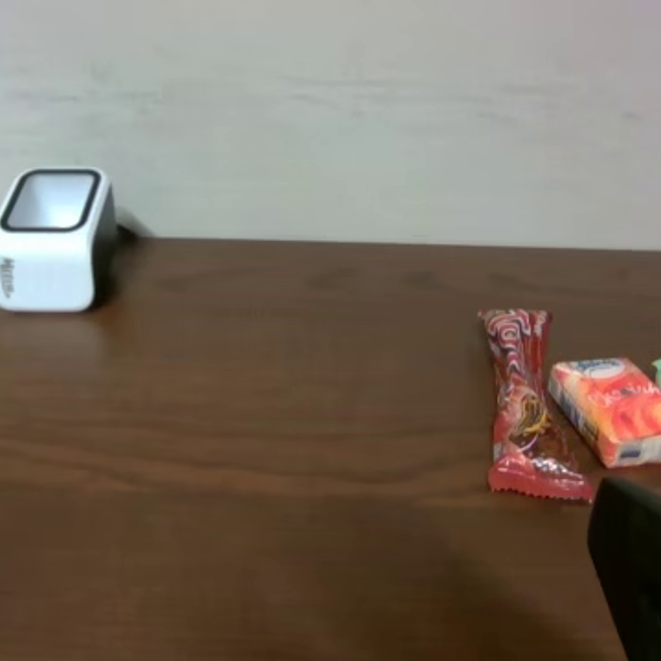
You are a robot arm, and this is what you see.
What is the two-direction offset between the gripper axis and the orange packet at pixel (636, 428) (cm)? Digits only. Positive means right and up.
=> [20.0, -11.6]
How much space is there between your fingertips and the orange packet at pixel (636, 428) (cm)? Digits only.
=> 31.0
